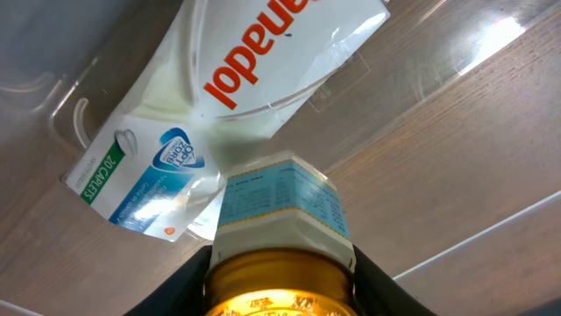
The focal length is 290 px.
sensor-to-pixel (252, 193) distance = 3.5 inches
proximity winner pixel (281, 293) vs pixel (393, 263) = pixel (281, 293)
straight-line distance pixel (491, 22) to pixel (252, 193) = 4.9 inches
camera range to pixel (491, 22) = 4.7 inches
farther object (pixel (387, 121) | pixel (159, 159)) = pixel (387, 121)
pixel (450, 261) range from camera = 8.1 inches
